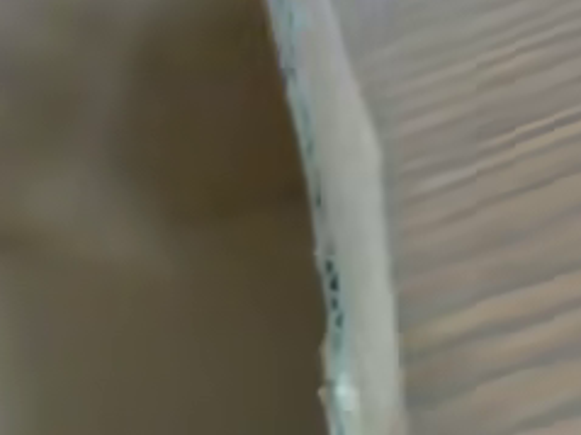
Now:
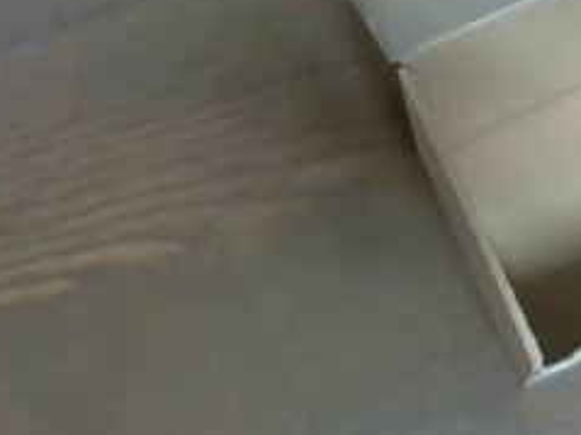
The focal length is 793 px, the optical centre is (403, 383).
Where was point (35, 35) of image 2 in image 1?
out of view
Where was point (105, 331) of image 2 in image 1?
out of view
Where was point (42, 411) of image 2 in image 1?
out of view
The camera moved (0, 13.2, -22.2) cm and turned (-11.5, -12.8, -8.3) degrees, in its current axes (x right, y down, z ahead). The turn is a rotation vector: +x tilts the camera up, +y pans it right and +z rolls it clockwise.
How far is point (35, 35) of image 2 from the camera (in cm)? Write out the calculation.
In image 1: out of view, so can't triangulate
Depth by eye: about 44.2 cm
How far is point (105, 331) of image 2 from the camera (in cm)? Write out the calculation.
In image 1: out of view, so can't triangulate
Depth by eye: about 42.3 cm
